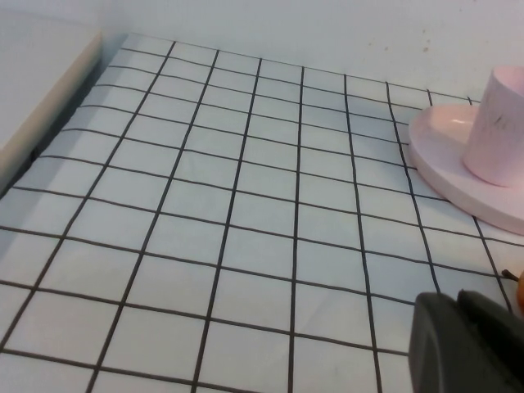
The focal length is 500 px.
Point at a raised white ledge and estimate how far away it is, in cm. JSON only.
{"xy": [33, 91], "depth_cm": 43.7}
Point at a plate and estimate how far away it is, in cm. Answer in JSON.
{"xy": [442, 156], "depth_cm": 47.4}
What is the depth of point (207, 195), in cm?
37.6
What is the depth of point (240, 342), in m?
0.283
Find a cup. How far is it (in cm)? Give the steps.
Pixel: (499, 126)
Endpoints: (493, 70), (493, 184)
Span in pixels = 184 - 70 = 114 px
Physical span ≈ 10.0 cm
Distance from the camera = focal length × physical span / span in pixels = 500 × 10.0 / 114 = 43.9 cm
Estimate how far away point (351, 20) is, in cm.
55.3
